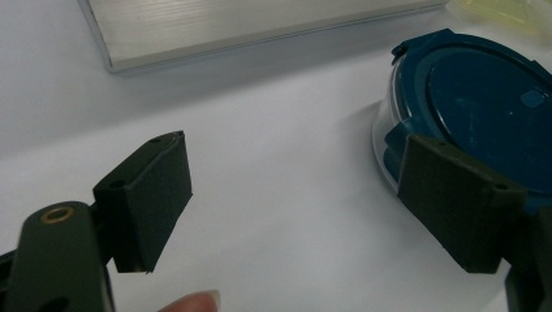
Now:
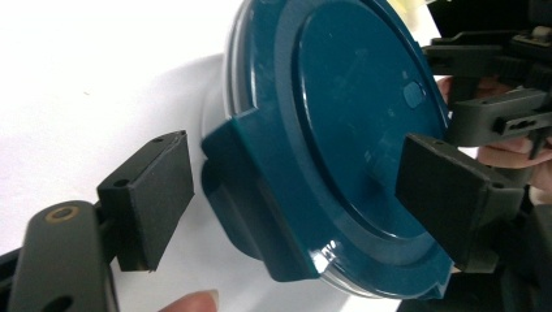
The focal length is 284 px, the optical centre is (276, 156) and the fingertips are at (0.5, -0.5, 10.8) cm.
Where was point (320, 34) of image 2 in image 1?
[442, 76]
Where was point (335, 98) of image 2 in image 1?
[460, 108]
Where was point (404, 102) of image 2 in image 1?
[523, 105]
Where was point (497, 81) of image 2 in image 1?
out of view
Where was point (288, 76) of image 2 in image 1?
[425, 101]
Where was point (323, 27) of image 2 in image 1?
[443, 72]
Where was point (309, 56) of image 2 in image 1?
[436, 89]
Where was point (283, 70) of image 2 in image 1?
[421, 99]
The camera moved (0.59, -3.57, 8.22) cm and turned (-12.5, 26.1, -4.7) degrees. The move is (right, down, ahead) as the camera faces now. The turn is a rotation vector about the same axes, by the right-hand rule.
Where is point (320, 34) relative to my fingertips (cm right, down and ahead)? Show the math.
In image 1: (442, 76)
Lens distortion: small, but the point shifts too little to triangulate reliably
Depth by eye ≈ 9.7 cm
Right of the camera = (x - centre x) · depth / focal length = (320 - 276) · 9.7 / 284 = 1.5 cm
Down from the camera = (y - centre y) · depth / focal length = (34 - 156) · 9.7 / 284 = -4.2 cm
Offset = (right, down, depth) - fingertips = (1.5, -4.2, 9.7) - (0.5, -0.5, 10.8) = (1.0, -3.7, -1.1) cm
Between the fingers? no
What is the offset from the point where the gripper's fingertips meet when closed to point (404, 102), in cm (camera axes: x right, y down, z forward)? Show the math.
In image 1: (523, 105)
Lens distortion: small
Without the rotation = (523, 105) rotated by (12.5, -26.1, 4.7) degrees = (363, 69)
Parallax in x = 363 - 404 = -41 px
Pixels from centre = 363 - 276 = 87 px
Depth = (focal length · move right - pixels from centre · move ahead) / parallax = (284 · 0.59 - 87 · 8.22) / (-41) = (167.56 - 715.14) / (-41) = -547.58 / (-41) = 13.4 cm
Right of the camera = (x - centre x) · depth / focal length = (404 - 276) · 13.4 / 284 = 6.0 cm
Down from the camera = (y - centre y) · depth / focal length = (102 - 156) · 13.4 / 284 = -2.5 cm
Offset = (right, down, depth) - fingertips = (6.0, -2.5, 13.4) - (0.5, -0.5, 10.8) = (5.5, -2.0, 2.6) cm
Between the fingers? no
